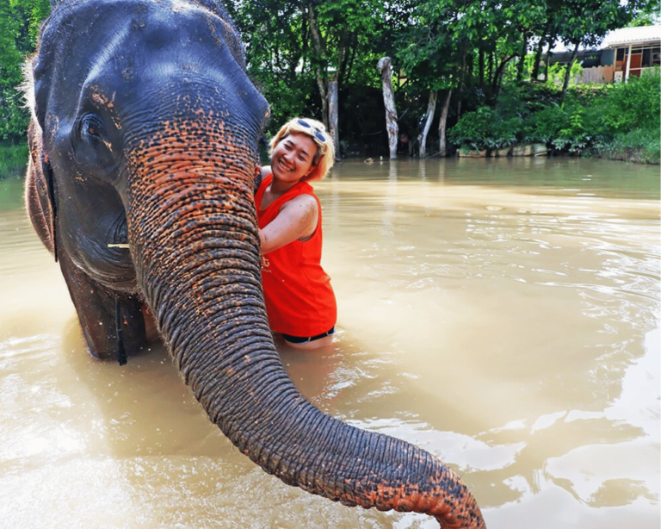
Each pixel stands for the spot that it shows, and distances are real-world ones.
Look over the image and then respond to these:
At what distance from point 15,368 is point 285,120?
62.6 ft

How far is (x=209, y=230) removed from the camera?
5.85 ft

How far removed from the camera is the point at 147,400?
2941 millimetres

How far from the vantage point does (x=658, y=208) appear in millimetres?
7496

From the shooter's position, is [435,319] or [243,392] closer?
[243,392]

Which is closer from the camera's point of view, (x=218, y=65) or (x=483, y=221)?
(x=218, y=65)

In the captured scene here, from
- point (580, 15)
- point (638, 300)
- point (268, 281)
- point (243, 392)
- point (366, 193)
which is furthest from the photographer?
point (580, 15)

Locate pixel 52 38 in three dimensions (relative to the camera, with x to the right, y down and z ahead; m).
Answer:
(-1.14, -0.93, 2.45)

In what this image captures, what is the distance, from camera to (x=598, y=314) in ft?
12.3

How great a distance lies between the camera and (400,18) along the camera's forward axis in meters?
20.9

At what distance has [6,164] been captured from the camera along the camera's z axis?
16141 millimetres

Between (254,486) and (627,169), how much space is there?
44.6ft

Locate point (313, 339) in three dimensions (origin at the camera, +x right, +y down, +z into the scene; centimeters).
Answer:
(-10, 44, 348)

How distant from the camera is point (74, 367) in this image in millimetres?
3336

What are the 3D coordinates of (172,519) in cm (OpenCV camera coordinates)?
(-53, 85, 199)

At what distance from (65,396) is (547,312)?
113 inches

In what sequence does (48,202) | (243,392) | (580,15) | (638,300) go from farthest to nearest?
1. (580,15)
2. (638,300)
3. (48,202)
4. (243,392)

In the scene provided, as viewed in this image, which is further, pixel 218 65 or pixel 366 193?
pixel 366 193

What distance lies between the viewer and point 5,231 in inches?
290

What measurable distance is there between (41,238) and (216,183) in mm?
2586

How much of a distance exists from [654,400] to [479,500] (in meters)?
1.14

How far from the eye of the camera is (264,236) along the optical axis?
110 inches

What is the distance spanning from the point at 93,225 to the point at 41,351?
147cm
